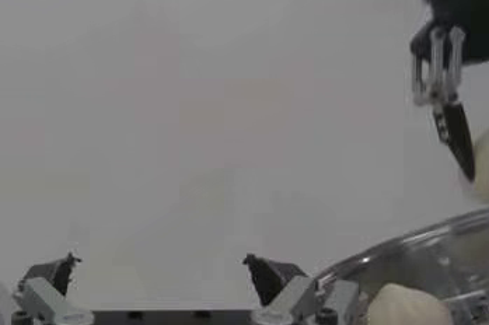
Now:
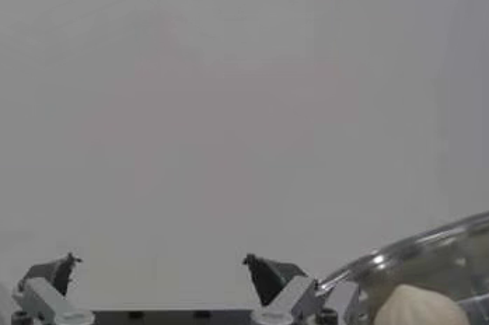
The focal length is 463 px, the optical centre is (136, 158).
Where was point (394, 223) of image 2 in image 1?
[381, 223]
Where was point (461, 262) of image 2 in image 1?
[445, 262]
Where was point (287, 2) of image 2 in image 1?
[278, 4]
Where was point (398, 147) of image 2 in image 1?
[385, 149]
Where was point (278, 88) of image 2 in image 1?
[268, 90]
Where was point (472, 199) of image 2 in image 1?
[457, 200]
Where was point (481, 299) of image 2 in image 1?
[464, 297]
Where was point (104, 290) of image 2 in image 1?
[95, 289]
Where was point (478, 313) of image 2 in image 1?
[462, 311]
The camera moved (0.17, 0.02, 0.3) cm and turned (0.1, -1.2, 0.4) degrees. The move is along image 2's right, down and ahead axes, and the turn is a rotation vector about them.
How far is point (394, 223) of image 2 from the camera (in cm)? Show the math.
In image 1: (381, 223)
Lens distortion: small
Without the rotation = (381, 223) rotated by (-0.1, 1.2, -0.4) degrees = (394, 223)
Disparity in x = 394 - 394 = 0 px, too small to triangulate
Estimated depth ≈ 64.9 cm
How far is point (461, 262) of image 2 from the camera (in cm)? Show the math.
In image 1: (445, 262)
Lens distortion: small
Without the rotation = (445, 262) rotated by (-0.1, 1.2, -0.4) degrees = (460, 262)
Disparity in x = 460 - 461 = -1 px, too small to triangulate
Estimated depth ≈ 43.7 cm
